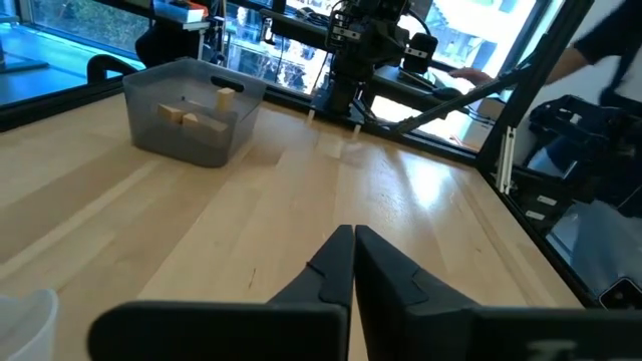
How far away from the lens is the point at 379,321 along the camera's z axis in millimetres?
73

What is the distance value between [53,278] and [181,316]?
26.5 centimetres

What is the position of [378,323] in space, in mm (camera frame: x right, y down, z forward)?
(12, 32, 74)

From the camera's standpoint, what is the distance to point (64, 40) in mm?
3284

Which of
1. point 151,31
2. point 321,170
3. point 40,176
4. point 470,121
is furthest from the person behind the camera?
point 151,31

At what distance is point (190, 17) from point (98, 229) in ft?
6.42

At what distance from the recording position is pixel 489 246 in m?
0.47

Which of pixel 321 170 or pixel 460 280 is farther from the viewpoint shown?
pixel 321 170

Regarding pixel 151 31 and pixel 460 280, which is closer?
pixel 460 280

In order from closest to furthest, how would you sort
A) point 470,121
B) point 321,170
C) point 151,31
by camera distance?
1. point 321,170
2. point 470,121
3. point 151,31

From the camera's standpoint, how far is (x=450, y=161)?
0.76 m

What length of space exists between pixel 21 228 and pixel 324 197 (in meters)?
0.31

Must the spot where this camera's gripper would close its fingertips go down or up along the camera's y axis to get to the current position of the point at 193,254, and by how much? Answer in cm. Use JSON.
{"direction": "down", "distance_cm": 4.4}

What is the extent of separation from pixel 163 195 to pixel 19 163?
13.7cm

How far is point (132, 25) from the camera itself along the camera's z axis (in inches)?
122.18

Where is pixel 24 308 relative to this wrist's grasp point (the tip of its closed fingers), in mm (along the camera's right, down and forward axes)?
(-189, 56, 83)

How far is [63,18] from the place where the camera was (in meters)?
3.13

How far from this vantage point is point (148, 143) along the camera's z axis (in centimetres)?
41.0

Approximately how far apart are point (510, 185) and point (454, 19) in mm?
3166

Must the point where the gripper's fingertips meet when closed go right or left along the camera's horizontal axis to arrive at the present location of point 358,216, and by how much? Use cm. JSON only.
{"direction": "right", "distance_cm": 3.6}

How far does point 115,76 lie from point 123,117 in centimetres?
13.2

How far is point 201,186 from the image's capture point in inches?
15.10

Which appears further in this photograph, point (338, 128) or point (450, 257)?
point (338, 128)

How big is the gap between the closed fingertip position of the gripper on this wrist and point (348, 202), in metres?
0.35

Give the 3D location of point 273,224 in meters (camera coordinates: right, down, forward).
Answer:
(-0.057, 0.045, 0.363)

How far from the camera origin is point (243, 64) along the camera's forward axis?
10.506ft

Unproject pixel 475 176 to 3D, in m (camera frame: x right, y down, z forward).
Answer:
(0.339, -0.015, 0.722)
